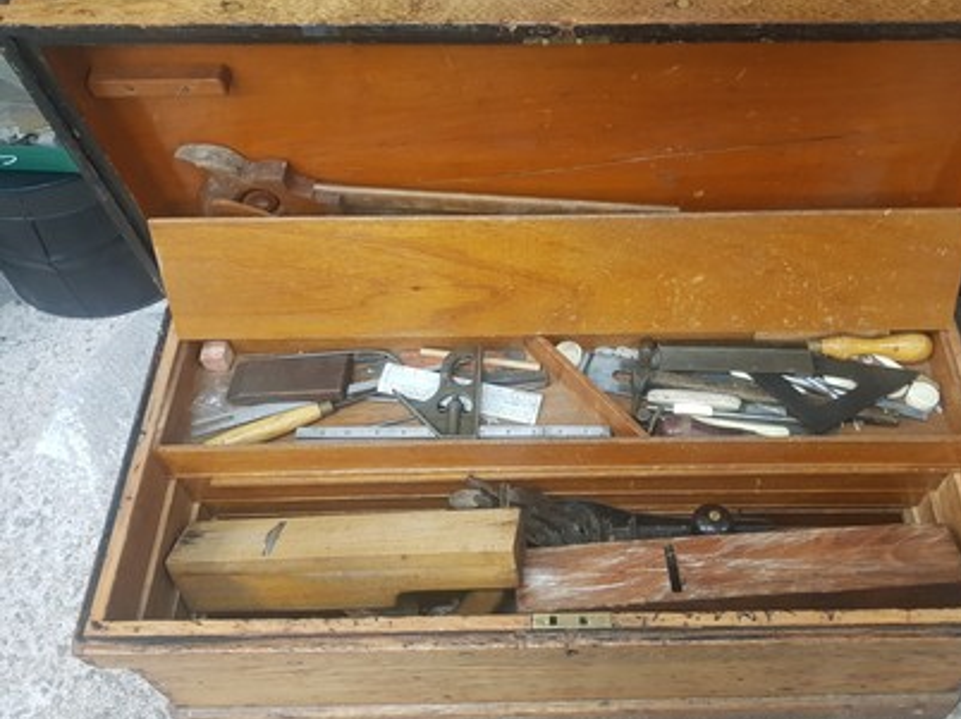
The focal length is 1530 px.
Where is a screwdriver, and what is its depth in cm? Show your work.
Position in the image: (283, 421)
Edge pixels: (204, 445), (376, 388)
Size in the image = √((376 − 204)² + (445 − 388)²) = 181 px
Real size ≈ 20.6 cm
Depth = focal length × real size ÷ size in the image = 1530 × 20.6 ÷ 181 = 174.1 cm
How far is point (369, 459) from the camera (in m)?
1.710
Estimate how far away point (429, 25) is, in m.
1.426
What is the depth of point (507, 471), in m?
1.733
